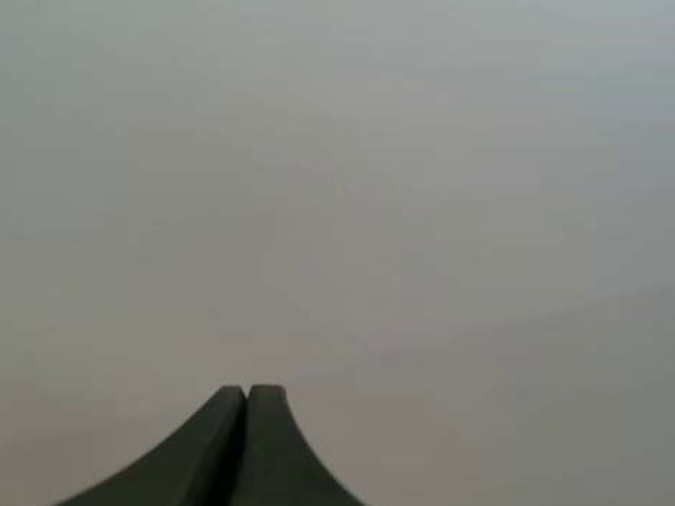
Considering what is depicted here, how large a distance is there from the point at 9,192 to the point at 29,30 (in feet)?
0.407

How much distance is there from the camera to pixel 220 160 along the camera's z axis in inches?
15.24

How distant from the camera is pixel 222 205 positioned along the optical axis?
0.398 m

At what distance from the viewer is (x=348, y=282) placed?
40.6 cm

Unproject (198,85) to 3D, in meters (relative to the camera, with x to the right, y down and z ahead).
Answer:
(-0.094, -0.114, 0.371)

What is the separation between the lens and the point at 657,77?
0.333 metres

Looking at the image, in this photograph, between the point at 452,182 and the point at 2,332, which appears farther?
the point at 2,332

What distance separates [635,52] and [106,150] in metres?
0.352

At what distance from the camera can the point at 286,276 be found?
41.1 cm

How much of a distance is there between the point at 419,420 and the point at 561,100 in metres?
0.254

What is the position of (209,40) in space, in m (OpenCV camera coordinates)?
(-0.084, -0.139, 0.360)

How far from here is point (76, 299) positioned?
44.5 centimetres

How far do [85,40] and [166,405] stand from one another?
295 mm

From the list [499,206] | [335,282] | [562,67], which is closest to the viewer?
[562,67]

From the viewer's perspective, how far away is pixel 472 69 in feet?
1.133

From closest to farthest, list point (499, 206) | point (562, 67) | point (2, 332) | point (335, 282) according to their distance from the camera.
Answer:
point (562, 67), point (499, 206), point (335, 282), point (2, 332)

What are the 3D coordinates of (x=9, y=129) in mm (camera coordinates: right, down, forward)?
(-245, -93, 401)

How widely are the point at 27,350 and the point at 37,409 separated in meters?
0.062

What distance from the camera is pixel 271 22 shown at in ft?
1.150

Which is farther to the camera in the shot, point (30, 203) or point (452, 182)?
point (30, 203)

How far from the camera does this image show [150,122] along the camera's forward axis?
0.385 m

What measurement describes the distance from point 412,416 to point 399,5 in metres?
0.297

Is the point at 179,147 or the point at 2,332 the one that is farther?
the point at 2,332
